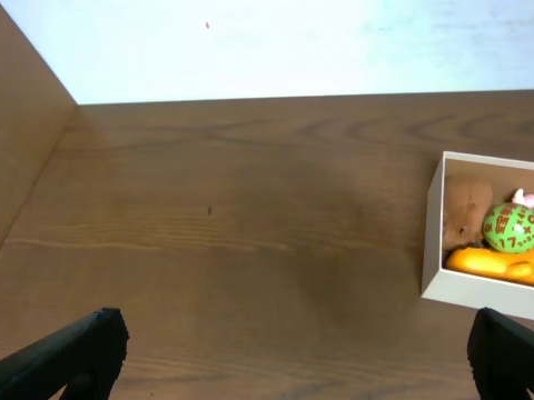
How wide does the hand have to open to take the brown toy seen at [467, 189] (mm)? Just about 54 mm.
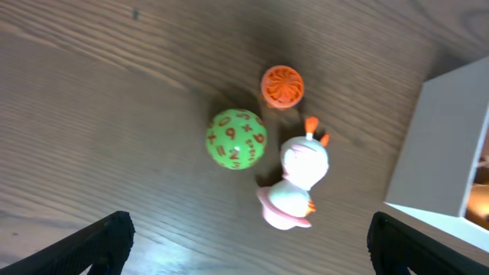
How wide does the hand have to open to take the green ball-like toy seen at [237, 131] (mm)? Just about 61 mm.
